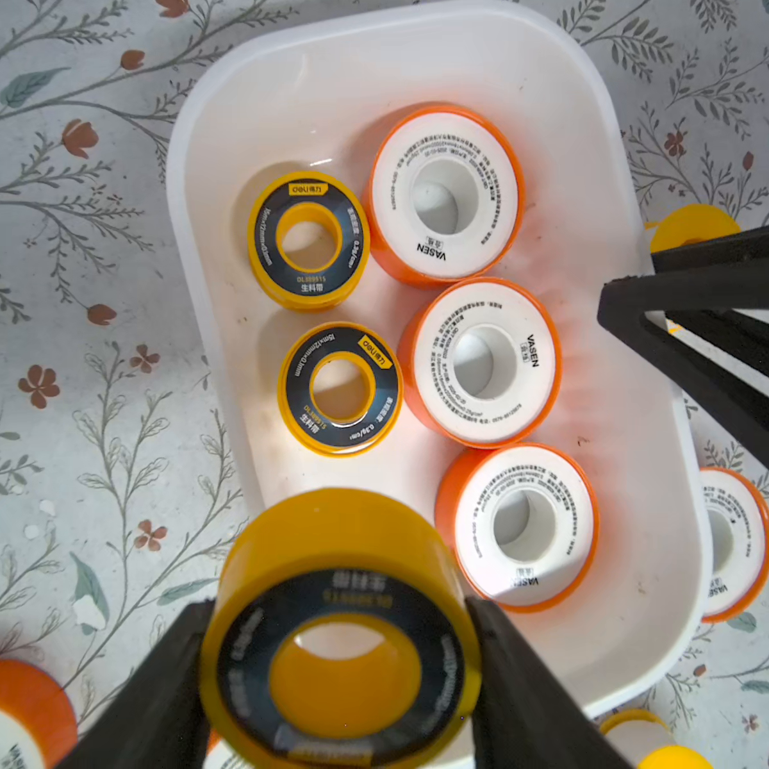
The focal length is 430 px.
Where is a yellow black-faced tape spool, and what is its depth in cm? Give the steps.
Location: (339, 556)
Edge pixels: (207, 628), (473, 628)
Apparent size = 473 - 207 = 266 px
Actual size ≈ 4.8 cm
Distance = focal length × actual size / apparent size = 430 × 4.8 / 266 = 7.8 cm
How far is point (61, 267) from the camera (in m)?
0.194
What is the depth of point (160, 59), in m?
0.199
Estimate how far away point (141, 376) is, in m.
0.199
